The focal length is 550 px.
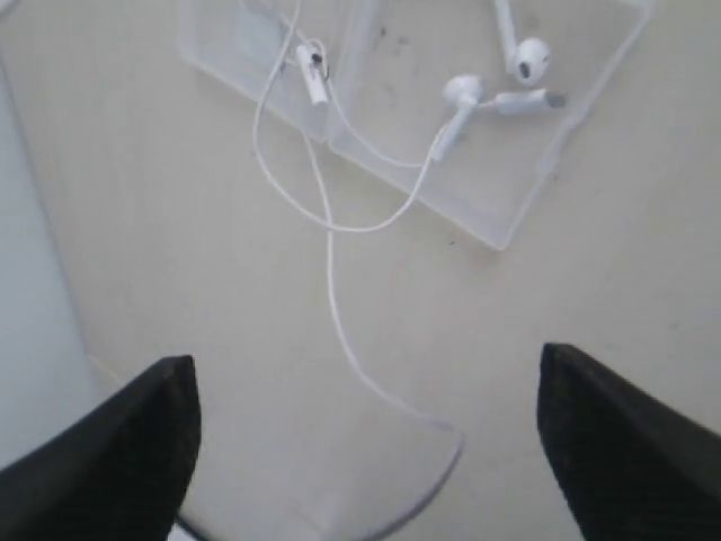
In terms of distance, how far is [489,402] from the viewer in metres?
0.31

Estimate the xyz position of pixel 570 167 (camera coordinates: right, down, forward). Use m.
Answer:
(0.083, -0.031, 0.218)

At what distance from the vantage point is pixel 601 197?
0.22m

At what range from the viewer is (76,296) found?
1.869 ft

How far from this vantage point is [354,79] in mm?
250

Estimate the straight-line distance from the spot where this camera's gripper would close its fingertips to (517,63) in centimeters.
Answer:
14.2

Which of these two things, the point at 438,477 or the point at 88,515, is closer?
the point at 88,515

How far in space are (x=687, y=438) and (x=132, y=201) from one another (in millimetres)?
396

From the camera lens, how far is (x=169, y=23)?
0.30 meters

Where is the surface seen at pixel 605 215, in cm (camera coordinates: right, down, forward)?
(9.8, -1.2, 22.1)

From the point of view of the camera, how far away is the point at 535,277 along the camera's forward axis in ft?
0.83

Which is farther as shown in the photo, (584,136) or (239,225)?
(239,225)

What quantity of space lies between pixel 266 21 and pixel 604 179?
0.542 feet

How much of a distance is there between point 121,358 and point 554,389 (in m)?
0.57

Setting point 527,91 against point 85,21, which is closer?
point 527,91

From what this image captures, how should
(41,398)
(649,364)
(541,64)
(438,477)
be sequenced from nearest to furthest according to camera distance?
(541,64), (649,364), (438,477), (41,398)

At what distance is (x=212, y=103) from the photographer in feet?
1.02

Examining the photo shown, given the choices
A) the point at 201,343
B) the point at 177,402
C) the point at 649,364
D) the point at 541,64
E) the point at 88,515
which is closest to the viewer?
the point at 88,515

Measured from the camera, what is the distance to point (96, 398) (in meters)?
0.71

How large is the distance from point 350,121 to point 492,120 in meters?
0.07

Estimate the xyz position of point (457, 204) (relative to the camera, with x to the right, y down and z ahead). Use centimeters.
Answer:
(4.6, -1.9, 25.5)

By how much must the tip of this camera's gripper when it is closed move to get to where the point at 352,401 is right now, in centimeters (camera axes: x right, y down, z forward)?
(-0.6, 7.8, 27.0)

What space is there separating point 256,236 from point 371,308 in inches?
3.44

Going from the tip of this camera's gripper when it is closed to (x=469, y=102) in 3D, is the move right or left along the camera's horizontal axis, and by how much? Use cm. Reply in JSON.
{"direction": "right", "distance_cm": 4.1}

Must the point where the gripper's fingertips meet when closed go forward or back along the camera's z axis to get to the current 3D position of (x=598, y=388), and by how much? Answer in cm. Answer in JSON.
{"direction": "back", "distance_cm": 2.4}

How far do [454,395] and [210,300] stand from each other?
0.20m

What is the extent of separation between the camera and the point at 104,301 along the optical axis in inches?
21.11
